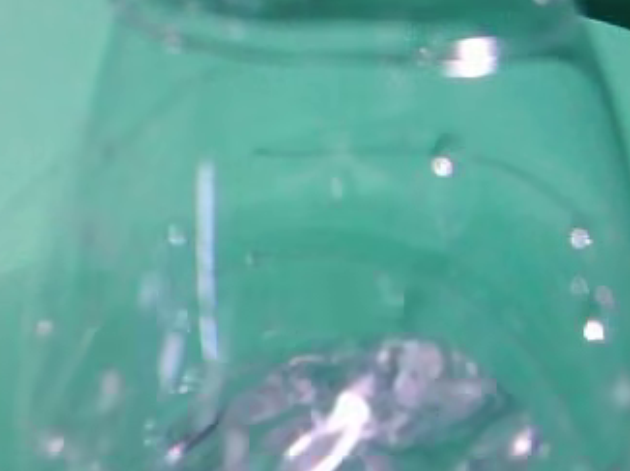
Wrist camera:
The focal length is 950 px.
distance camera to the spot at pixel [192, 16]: 0.431 metres
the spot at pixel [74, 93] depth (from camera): 0.407 metres
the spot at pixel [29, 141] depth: 0.384 metres
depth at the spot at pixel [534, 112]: 0.396 metres
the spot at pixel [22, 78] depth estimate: 0.414 metres
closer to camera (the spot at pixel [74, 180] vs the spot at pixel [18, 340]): the spot at pixel [18, 340]
